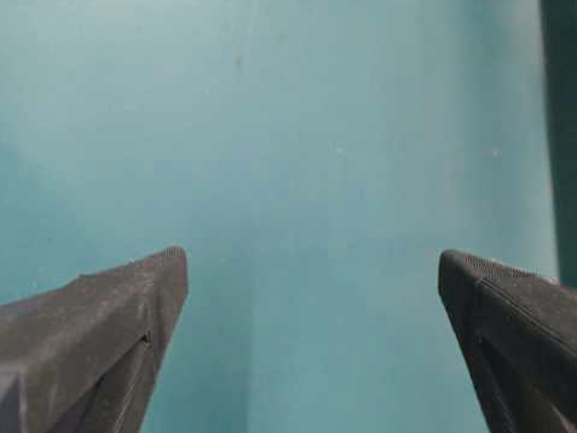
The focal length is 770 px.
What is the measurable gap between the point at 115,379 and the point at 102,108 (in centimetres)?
12.9

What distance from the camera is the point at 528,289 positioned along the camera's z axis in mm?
129

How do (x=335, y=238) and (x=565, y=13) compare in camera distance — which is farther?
(x=565, y=13)

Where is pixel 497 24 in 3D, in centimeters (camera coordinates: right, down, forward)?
(7.0, -6.4, 25.9)

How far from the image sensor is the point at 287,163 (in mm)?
240

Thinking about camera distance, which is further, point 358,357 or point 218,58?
point 218,58

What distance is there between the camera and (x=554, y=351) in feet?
0.36

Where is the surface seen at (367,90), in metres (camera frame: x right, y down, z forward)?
(0.025, -0.041, 0.249)

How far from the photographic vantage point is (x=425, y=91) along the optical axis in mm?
249

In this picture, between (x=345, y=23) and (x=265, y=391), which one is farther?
(x=345, y=23)

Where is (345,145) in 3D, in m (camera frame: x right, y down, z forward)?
(0.018, -0.022, 0.242)

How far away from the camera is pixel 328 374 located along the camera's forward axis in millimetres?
217

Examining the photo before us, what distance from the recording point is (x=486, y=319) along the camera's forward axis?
0.460 feet

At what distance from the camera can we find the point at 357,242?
231 mm

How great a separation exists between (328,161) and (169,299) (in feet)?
0.32

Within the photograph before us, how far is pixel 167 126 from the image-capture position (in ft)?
0.80

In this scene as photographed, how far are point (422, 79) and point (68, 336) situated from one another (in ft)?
0.57

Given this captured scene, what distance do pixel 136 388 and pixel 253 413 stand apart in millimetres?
82

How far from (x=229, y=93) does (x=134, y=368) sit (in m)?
0.13

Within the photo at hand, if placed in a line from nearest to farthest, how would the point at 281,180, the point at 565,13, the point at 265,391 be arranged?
1. the point at 265,391
2. the point at 281,180
3. the point at 565,13

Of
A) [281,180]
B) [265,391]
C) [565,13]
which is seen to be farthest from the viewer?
[565,13]

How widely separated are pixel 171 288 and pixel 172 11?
132 mm

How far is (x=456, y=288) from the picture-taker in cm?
15.8
